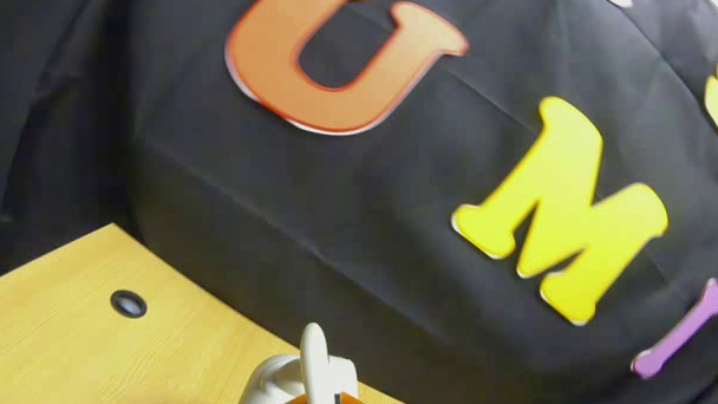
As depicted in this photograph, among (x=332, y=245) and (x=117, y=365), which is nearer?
(x=117, y=365)

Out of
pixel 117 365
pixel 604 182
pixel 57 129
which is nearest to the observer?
pixel 117 365

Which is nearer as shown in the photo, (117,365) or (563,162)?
(117,365)

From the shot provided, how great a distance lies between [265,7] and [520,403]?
0.890 metres

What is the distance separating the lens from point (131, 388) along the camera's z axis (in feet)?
0.910

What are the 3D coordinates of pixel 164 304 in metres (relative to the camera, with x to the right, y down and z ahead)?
(-0.250, 0.146, 0.418)

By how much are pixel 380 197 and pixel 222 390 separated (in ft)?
1.127

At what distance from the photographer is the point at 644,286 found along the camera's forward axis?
0.540 meters

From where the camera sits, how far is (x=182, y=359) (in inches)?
14.21

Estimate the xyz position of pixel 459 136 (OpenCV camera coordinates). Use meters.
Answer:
(0.137, -0.102, 0.489)

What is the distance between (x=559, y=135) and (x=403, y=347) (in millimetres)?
445

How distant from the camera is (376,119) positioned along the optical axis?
0.482 meters

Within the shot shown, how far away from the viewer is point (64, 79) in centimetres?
39.5

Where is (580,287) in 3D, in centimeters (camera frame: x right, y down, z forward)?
(37.8, 15.3, 53.8)

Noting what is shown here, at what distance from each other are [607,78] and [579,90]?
71mm

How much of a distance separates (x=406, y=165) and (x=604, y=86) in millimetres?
363

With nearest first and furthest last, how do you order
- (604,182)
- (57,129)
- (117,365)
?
(117,365) → (57,129) → (604,182)

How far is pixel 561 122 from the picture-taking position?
19.15 inches

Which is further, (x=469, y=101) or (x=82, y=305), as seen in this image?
(x=469, y=101)

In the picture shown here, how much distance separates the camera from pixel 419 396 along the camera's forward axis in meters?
0.580

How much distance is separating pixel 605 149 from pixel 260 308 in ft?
2.006

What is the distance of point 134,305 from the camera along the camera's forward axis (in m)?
0.375

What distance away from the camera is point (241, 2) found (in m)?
0.438
